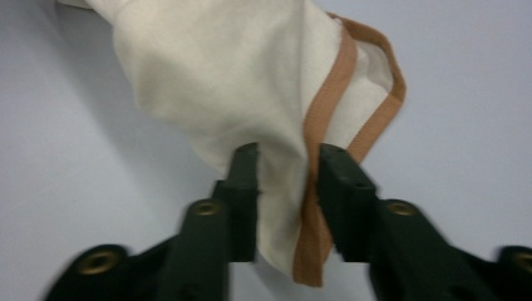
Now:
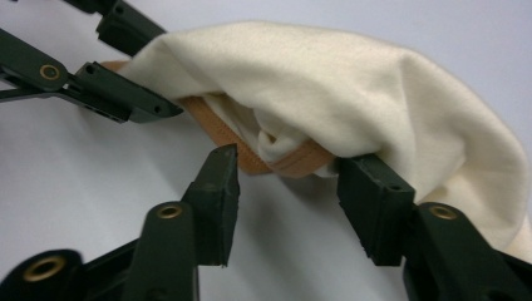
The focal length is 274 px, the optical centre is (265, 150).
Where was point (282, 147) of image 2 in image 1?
moved
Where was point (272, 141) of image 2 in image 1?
moved
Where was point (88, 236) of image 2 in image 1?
[51, 130]
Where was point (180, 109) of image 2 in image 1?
moved
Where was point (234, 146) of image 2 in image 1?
on the gripper
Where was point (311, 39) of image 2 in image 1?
out of view
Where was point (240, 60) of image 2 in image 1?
out of view
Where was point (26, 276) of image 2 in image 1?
on the gripper
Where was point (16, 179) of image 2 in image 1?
out of view
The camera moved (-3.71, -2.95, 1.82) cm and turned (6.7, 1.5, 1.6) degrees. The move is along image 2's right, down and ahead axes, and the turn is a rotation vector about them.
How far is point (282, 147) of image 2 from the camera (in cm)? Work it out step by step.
In image 1: it moved, so can't triangulate
Estimated depth ≈ 9.7 cm
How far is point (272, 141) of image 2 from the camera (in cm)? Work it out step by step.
In image 1: it moved, so can't triangulate
Estimated depth ≈ 10.3 cm
